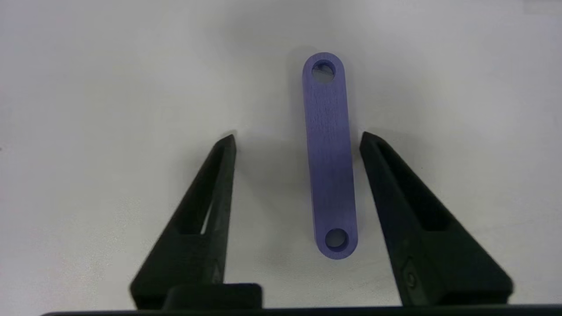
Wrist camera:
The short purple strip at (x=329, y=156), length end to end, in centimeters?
around 8.4 cm

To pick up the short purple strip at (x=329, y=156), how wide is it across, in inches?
around 0.7 in

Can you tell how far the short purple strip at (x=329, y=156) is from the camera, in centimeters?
around 11.4 cm

